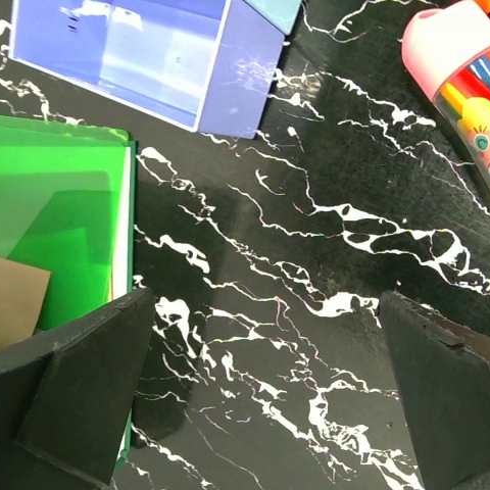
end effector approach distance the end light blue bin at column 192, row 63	21.4 cm
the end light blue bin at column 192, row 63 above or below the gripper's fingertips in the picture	above
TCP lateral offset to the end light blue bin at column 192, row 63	5.9 cm left
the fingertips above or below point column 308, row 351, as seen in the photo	above
